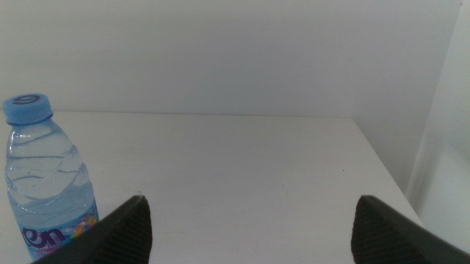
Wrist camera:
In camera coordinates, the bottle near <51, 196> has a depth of 27 cm.
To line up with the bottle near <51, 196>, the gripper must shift left.
